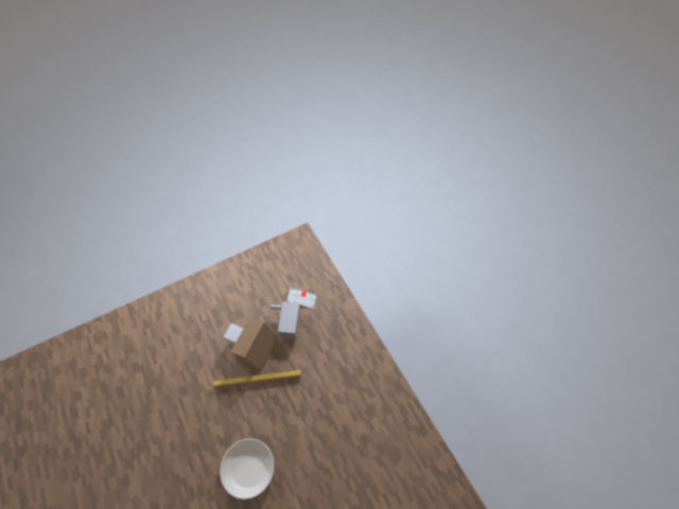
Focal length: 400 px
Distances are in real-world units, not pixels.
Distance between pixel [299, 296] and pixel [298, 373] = 22.8 centimetres
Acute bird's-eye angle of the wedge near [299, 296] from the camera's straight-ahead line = 82 degrees
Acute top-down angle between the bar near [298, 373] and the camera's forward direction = 80 degrees
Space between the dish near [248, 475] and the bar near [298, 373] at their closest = 14.2 centimetres
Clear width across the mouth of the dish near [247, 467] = 12.3 centimetres
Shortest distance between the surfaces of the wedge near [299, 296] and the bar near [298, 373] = 18.7 centimetres
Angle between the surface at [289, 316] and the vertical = 90 degrees
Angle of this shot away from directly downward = 28 degrees
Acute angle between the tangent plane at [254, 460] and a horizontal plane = 0 degrees
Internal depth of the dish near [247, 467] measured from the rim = 2.8 centimetres
